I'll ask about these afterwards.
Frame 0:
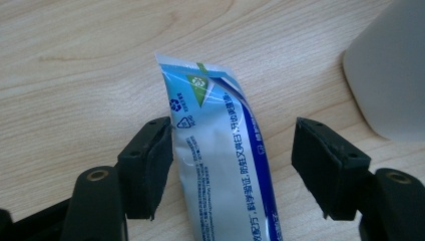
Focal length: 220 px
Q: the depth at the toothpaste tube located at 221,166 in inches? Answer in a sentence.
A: From the lens, the toothpaste tube located at 221,166 is about 4 inches away.
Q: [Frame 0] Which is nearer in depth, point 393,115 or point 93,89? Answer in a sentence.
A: Of point 393,115 and point 93,89, the lower depth value goes to point 393,115.
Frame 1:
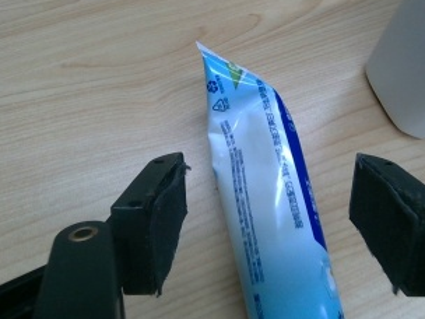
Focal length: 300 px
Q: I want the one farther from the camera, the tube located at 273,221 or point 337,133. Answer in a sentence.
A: Of the tube located at 273,221 and point 337,133, the one farther from the camera is point 337,133.
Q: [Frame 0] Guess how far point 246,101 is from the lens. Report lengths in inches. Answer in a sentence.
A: The range from the camera to point 246,101 is 4 inches.
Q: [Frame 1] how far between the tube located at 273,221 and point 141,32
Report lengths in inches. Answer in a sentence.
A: The real-world distance between the tube located at 273,221 and point 141,32 is approximately 6 inches.
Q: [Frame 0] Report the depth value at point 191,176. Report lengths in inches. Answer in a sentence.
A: Point 191,176 sits 4 inches from the camera.
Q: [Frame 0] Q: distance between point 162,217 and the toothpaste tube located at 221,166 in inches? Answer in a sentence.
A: The straight-line distance between point 162,217 and the toothpaste tube located at 221,166 is 2 inches.
